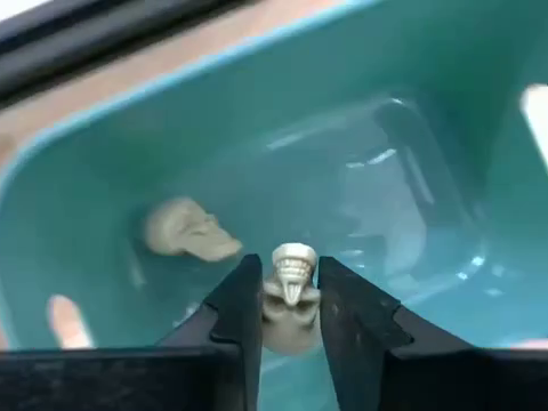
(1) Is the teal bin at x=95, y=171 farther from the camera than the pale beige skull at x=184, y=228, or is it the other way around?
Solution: The pale beige skull.
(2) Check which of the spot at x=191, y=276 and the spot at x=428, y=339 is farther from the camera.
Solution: The spot at x=191, y=276.
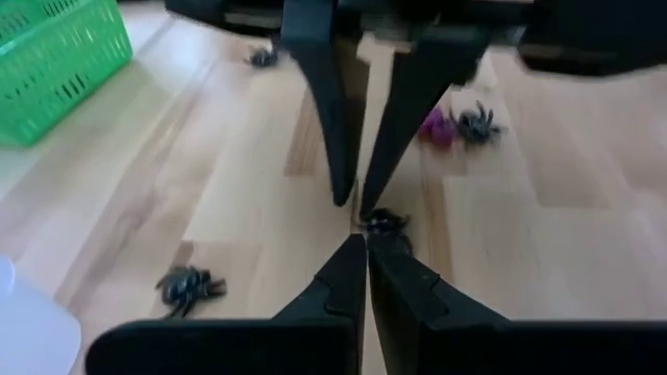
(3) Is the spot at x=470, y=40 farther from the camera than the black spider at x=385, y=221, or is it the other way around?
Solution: The black spider at x=385, y=221.
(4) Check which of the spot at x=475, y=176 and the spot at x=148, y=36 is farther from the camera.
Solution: The spot at x=148, y=36.
